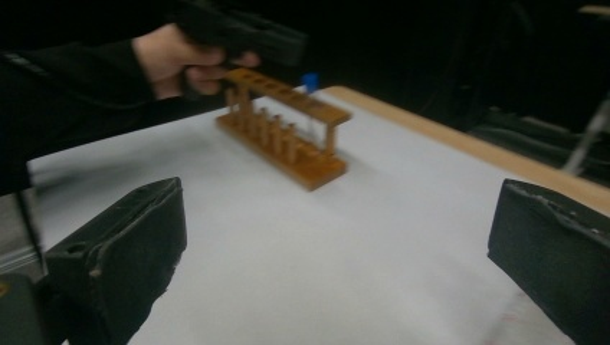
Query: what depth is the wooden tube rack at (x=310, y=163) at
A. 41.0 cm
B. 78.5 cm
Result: A
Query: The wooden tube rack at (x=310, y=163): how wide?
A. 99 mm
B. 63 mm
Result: A
